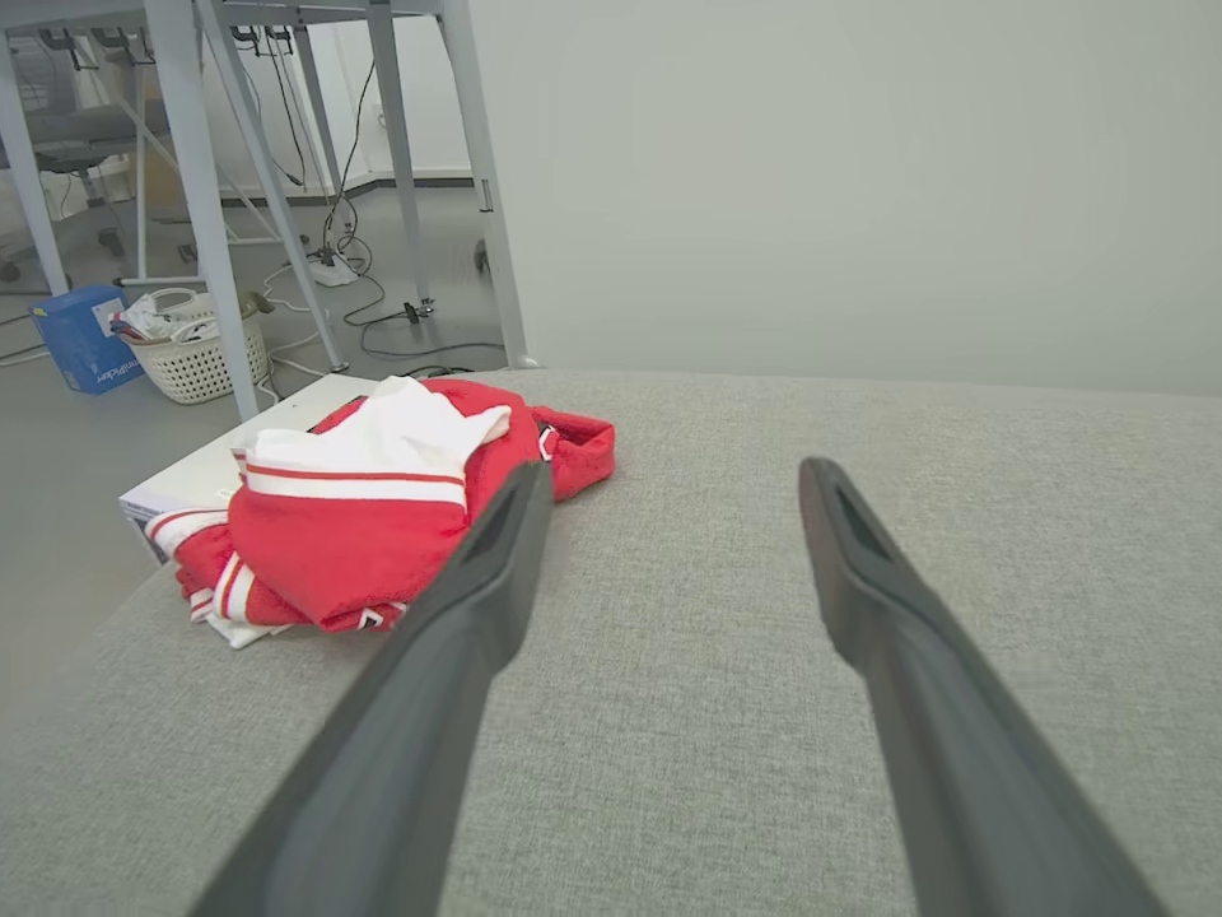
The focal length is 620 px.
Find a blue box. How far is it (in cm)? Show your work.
Position in the image: (93, 358)
Edges: (71, 290), (110, 389)
Size in the image = √((110 - 71)² + (389 - 290)²) = 106 px
Actual size ≈ 20.8 cm
Distance from the camera = focal length × actual size / size in the image = 620 × 20.8 / 106 = 121.7 cm
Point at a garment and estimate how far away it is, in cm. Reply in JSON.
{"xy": [359, 501], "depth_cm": 27.3}
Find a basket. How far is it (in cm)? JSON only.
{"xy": [183, 361], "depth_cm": 117.5}
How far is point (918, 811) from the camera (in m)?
0.061
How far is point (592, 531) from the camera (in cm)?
30.9
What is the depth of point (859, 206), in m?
0.587
